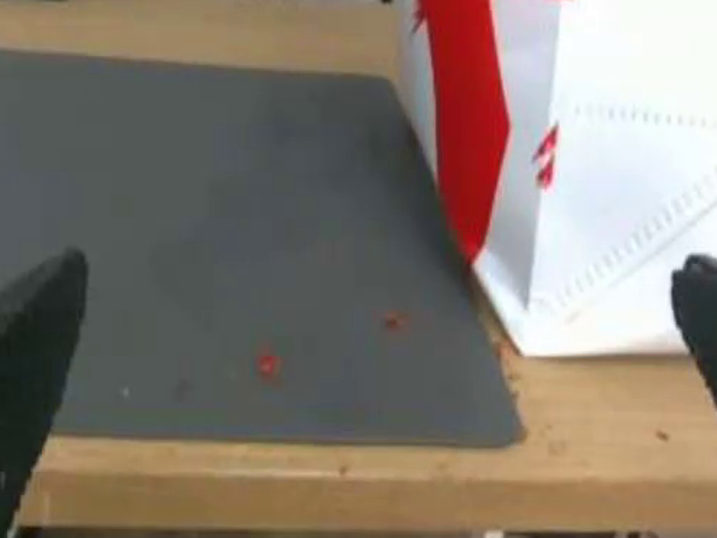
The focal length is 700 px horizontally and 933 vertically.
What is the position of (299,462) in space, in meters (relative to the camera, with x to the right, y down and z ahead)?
(-0.023, 0.056, 0.268)

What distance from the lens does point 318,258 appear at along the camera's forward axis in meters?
0.383

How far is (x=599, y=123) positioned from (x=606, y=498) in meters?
0.119

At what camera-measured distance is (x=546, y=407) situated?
31.1 centimetres

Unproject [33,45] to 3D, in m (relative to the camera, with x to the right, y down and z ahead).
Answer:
(-0.292, -0.151, 0.608)

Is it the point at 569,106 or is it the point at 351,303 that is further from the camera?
the point at 351,303

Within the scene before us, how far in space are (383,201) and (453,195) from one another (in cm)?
8.4

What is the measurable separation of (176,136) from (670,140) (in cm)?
32.3

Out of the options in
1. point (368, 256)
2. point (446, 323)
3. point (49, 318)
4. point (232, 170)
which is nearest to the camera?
point (49, 318)

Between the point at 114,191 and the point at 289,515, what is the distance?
22.0cm

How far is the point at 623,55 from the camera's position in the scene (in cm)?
29.8

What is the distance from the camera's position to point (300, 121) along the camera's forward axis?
537 millimetres

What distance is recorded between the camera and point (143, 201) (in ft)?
1.345

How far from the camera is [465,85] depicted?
1.123ft

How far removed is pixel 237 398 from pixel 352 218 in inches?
6.13

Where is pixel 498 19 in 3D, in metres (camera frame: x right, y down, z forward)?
(0.062, -0.084, 0.315)

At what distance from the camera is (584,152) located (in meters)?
0.310

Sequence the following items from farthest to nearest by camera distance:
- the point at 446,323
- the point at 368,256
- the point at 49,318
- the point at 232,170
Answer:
the point at 232,170
the point at 368,256
the point at 446,323
the point at 49,318

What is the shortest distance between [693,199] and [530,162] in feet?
0.239

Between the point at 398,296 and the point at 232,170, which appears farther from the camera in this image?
the point at 232,170

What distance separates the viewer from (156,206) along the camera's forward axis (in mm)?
408

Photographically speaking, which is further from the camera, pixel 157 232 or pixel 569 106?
pixel 157 232

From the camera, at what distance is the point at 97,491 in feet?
0.835
